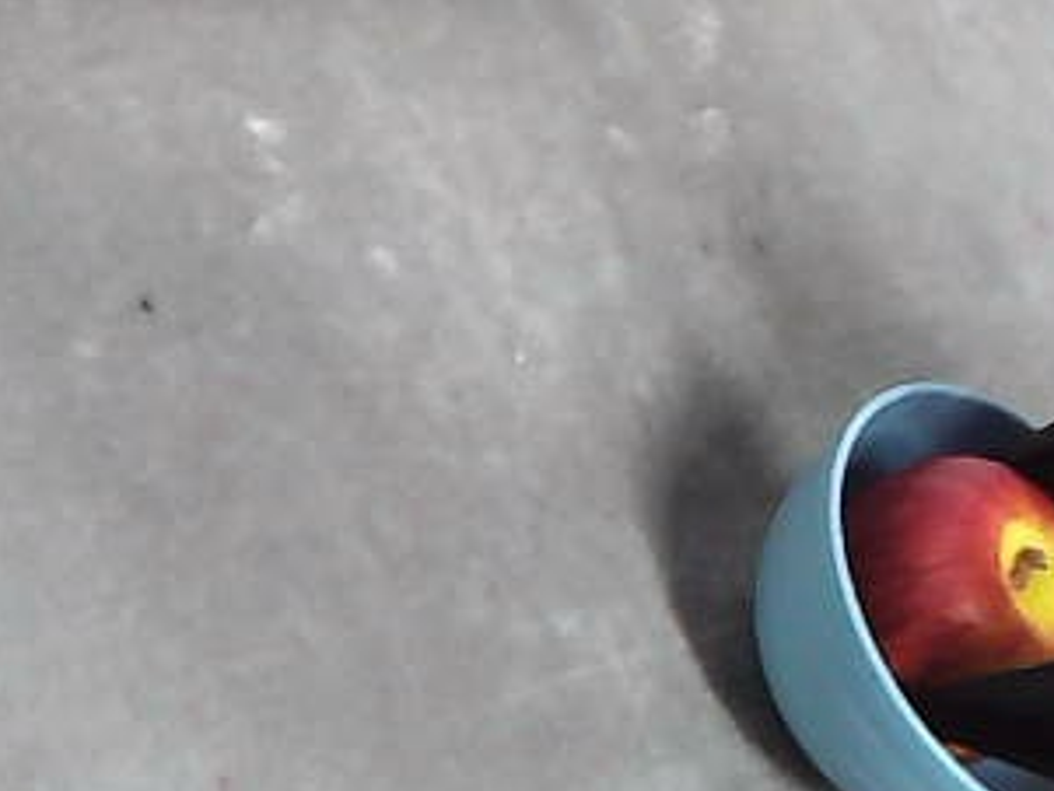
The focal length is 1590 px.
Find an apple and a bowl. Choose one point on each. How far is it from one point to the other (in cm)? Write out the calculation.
Apple: pixel (975, 572), depth ≈ 37.2 cm
Bowl: pixel (842, 701), depth ≈ 36.8 cm
Gap in the image plane ≈ 4.4 cm
Depth gap = 37.2 − 36.8 = 0.4 cm
Straight-line distance = √(gap in the image plane² + depth gap²) = √(4.4² + 0.4²) = 4.4 cm
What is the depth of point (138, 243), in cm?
36.6
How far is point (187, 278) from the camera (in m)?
0.370
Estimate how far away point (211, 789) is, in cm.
31.9
